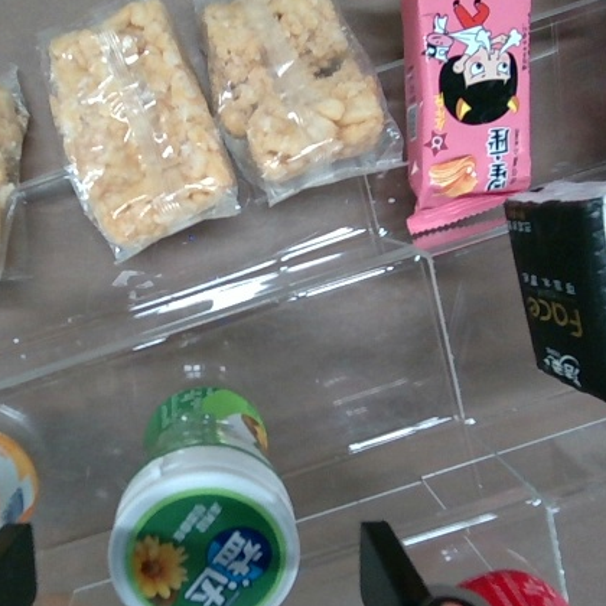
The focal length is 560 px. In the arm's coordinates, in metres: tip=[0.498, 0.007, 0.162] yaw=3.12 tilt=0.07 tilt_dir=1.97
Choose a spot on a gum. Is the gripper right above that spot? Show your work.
Gum: at (204, 531)
Where the gripper would land: (202, 528)
Offset right in the image: about 0.001 m
Offset up in the image: about -0.001 m
Image right, in the arm's axes = (cos(yaw), sin(yaw)) = (cos(3.12), sin(3.12)) = (-1.000, 0.022)
Image up, in the arm's axes = (-sin(yaw), cos(yaw)) = (-0.022, -1.000)
Move = offset right * image right + offset up * image up = 0.001 * (-1.000, 0.022) + (-0.001) * (-0.022, -1.000) = (-0.001, 0.001) m
New position = tip + move = (0.498, 0.007) + (-0.001, 0.001) = (0.497, 0.008) m
Length of the move = sqrt((-0.001)^2 + 0.001^2) = 0.001 m
Lined up (within 0.02 m)? 0.001 < 0.02, so yes
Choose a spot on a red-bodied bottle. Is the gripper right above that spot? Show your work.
Red-bodied bottle: at (505, 598)
Where the gripper would land: (202, 528)
Offset right in the image: about 0.094 m
Offset up in the image: about -0.034 m
Image right, in the arm's axes = (cos(yaw), sin(yaw)) = (cos(3.12), sin(3.12)) = (-1.000, 0.022)
Image up, in the arm's axes = (-sin(yaw), cos(yaw)) = (-0.022, -1.000)
Move = offset right * image right + offset up * image up = 0.094 * (-1.000, 0.022) + (-0.034) * (-0.022, -1.000) = (-0.093, 0.036) m
New position = tip + move = (0.498, 0.007) + (-0.093, 0.036) = (0.405, 0.043) m
Length of the move = sqrt((-0.093)^2 + 0.036^2) = 0.100 m
Lined up (within 0.02 m)? 0.100 >= 0.02, so no
